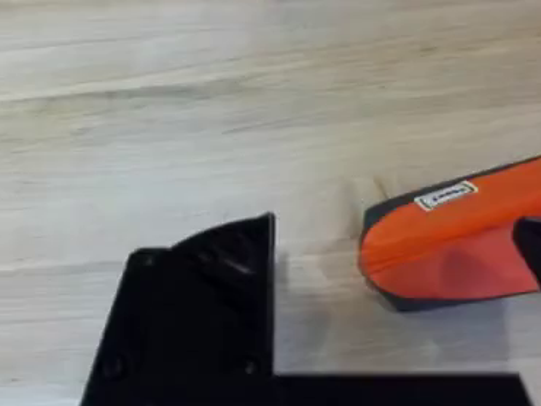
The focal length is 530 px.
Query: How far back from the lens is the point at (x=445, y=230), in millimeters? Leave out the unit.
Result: 306
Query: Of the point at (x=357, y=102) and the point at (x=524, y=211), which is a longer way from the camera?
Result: point at (x=357, y=102)
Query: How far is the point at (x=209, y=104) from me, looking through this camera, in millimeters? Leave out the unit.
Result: 417
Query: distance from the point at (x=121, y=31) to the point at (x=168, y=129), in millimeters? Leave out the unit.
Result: 98
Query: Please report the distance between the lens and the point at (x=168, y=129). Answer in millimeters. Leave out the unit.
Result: 414
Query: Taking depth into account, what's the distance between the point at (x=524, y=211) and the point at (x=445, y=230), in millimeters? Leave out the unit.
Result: 44
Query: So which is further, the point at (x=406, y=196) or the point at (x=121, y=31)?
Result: point at (x=121, y=31)
